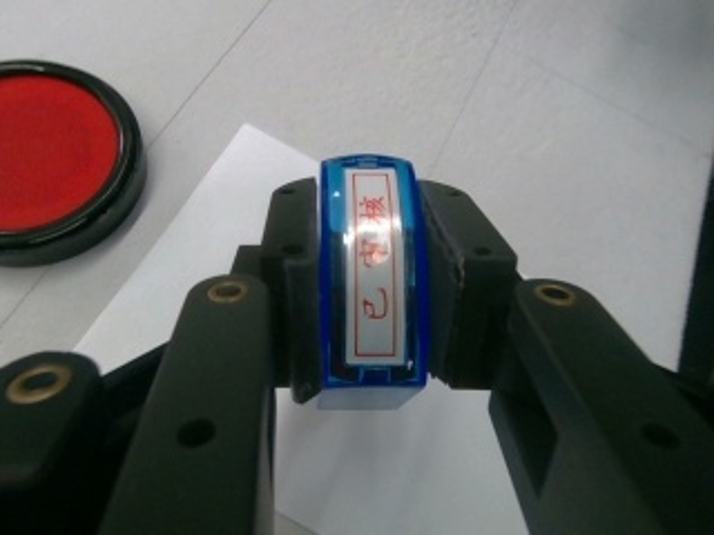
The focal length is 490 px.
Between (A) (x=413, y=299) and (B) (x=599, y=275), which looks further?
(B) (x=599, y=275)

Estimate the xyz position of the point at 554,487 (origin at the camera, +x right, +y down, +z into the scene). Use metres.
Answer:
(0.027, 0.030, 0.067)

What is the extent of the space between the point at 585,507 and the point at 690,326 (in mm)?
175

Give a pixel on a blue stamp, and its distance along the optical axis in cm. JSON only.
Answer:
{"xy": [373, 286], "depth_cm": 8.6}

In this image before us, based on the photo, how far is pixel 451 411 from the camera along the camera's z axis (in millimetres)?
152

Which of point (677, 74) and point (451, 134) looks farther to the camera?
point (677, 74)

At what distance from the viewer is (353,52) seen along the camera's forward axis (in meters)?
0.197

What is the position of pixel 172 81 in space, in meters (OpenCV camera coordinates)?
(-0.068, -0.069, 0.175)

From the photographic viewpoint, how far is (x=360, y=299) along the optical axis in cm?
8.6

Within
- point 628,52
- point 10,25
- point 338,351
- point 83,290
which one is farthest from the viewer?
point 628,52

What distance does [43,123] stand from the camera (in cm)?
14.6

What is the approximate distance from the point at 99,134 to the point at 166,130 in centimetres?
2.4

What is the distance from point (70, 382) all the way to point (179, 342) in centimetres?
1.4

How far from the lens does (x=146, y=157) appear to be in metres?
0.158

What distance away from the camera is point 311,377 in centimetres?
9.0

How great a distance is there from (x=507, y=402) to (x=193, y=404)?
2.09 inches

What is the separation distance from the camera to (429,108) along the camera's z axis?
7.67 inches

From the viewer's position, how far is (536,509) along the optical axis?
7.3cm
